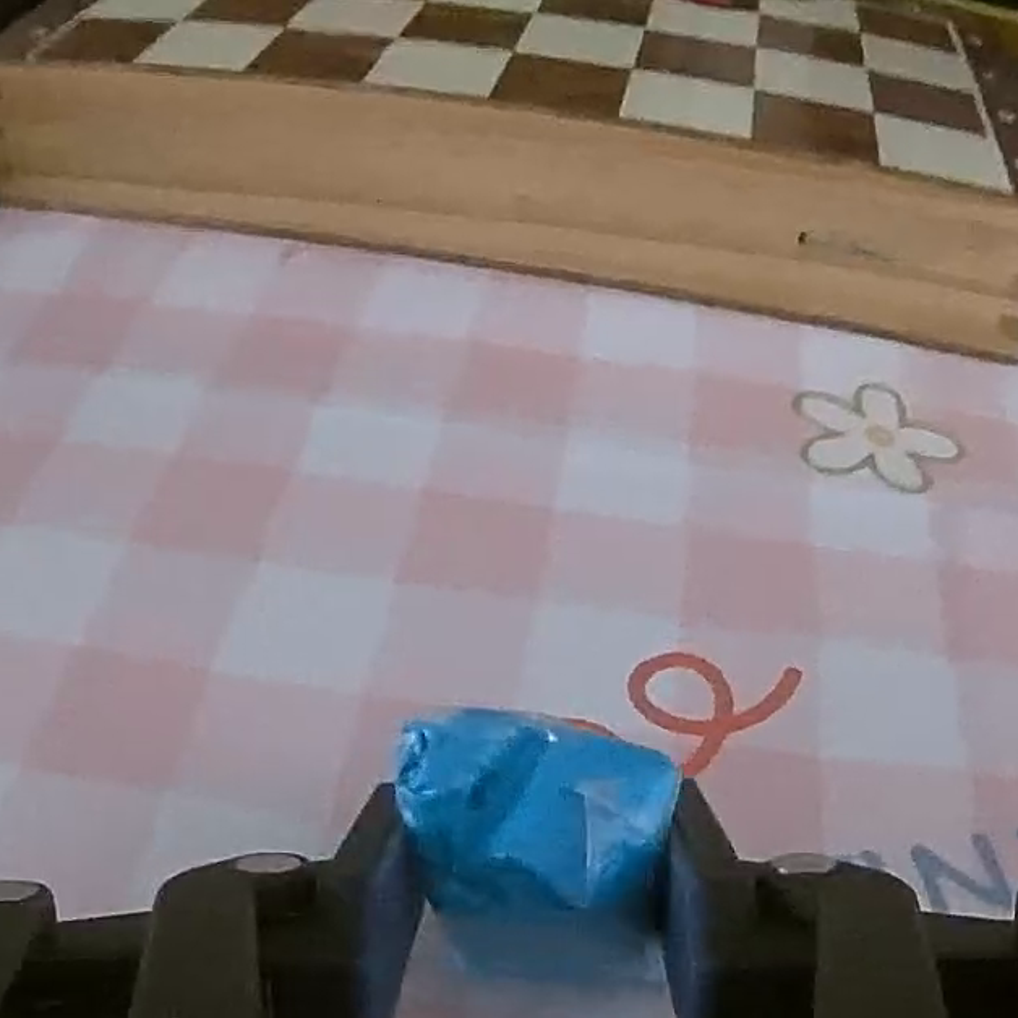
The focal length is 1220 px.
[request] Would the wooden chessboard box seen at column 816, row 158 appear on the left or right if this photo were shown mirrored?
(A) left
(B) right
[reply] (A)
[request] At the same distance, could all of the blue wrapper be captured in a frame sized to just contain the wooden chessboard box seen at column 816, row 158?
(A) yes
(B) no
[reply] (A)
[request] If your backpack had only a little room left, which would be easier to squeeze in: the wooden chessboard box seen at column 816, row 158 or the blue wrapper?
(A) the wooden chessboard box
(B) the blue wrapper
[reply] (B)
